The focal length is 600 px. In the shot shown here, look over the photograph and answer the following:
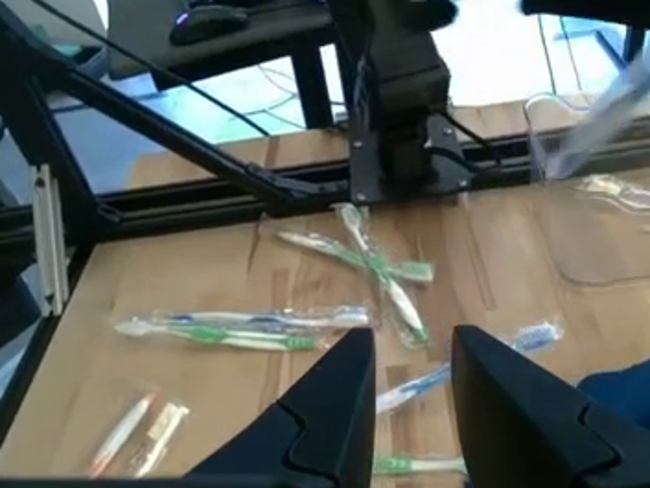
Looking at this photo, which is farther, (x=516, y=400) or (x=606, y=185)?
(x=606, y=185)

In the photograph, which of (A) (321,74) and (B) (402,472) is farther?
(A) (321,74)

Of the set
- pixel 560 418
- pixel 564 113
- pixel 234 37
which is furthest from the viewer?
pixel 234 37

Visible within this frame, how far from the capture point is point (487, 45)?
9.361 feet

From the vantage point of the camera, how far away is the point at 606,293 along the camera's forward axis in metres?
0.49

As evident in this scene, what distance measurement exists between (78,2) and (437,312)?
3.39 m

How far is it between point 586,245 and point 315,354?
0.27 m

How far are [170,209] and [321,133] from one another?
0.726 feet

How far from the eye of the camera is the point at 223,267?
0.61 m

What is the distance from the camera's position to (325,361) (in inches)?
3.46

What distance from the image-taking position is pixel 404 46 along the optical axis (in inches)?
22.04

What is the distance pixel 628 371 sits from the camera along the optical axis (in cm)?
40.0

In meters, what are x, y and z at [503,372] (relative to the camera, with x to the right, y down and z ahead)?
(0.025, 0.018, 0.081)

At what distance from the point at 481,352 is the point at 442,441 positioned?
0.36 m

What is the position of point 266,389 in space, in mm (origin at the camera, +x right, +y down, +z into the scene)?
(-47, 117, 484)

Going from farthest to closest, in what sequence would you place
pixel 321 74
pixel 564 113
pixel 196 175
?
pixel 321 74 > pixel 196 175 > pixel 564 113

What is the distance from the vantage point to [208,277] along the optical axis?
604 mm

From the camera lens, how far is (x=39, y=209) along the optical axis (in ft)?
2.04

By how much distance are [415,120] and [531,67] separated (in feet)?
7.40

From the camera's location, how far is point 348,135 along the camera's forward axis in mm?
723

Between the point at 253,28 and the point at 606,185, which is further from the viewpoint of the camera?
the point at 253,28

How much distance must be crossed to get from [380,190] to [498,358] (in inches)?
21.49

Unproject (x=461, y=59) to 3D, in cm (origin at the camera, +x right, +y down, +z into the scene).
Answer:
(64.7, -87.0, 277.4)
